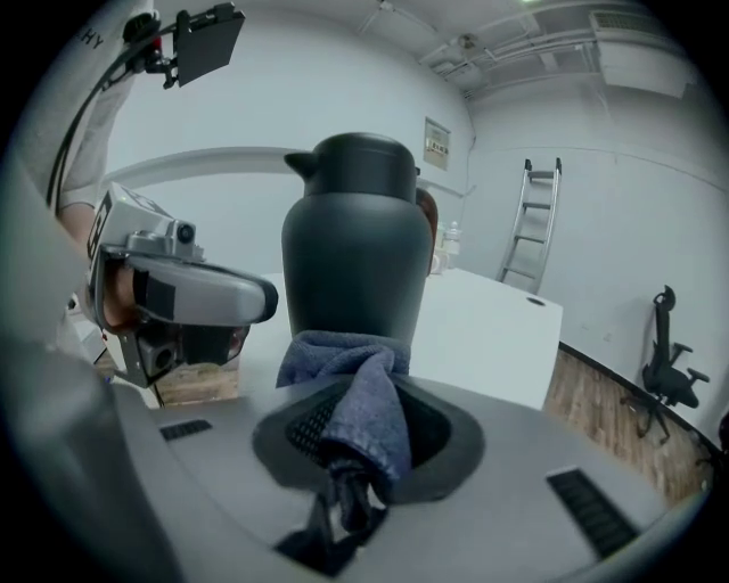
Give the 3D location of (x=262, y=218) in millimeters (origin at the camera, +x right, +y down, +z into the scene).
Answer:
(-865, -594, 1212)

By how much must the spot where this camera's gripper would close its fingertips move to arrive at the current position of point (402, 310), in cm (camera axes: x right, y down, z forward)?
(3.3, -3.8, 2.3)

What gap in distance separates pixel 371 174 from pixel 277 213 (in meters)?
1.490

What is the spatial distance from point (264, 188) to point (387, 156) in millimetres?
1519

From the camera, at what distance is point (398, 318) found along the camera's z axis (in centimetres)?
12.9

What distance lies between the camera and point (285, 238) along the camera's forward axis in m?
0.118

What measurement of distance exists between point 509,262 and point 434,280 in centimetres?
175.6

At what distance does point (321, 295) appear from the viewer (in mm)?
115

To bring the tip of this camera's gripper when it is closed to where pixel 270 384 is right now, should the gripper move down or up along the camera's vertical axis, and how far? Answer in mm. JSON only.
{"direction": "down", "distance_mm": 42}

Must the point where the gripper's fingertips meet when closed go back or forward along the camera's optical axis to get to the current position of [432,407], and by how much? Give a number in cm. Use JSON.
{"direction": "back", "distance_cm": 3.9}

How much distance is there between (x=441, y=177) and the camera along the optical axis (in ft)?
5.656

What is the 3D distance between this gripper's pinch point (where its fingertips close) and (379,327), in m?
0.035

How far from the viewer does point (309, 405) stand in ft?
0.220

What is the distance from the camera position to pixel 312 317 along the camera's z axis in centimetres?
12.3

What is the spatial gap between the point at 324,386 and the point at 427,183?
7.166ft

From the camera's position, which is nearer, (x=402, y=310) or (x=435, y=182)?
(x=402, y=310)

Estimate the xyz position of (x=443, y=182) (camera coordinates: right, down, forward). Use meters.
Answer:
(0.889, -1.294, 1.770)

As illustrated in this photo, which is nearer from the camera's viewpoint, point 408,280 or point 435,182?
point 408,280

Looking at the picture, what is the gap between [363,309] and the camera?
0.384ft

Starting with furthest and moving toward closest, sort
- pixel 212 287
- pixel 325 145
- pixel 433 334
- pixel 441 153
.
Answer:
1. pixel 441 153
2. pixel 433 334
3. pixel 325 145
4. pixel 212 287

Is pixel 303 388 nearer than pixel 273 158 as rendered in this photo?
Yes

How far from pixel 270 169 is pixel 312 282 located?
1.561 m

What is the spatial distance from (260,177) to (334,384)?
1.613m

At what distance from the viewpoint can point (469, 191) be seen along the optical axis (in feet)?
6.386

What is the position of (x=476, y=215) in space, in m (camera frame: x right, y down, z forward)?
(1.403, -0.985, 1.938)

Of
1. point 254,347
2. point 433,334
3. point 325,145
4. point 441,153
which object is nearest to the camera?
point 325,145

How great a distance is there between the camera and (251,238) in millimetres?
1226
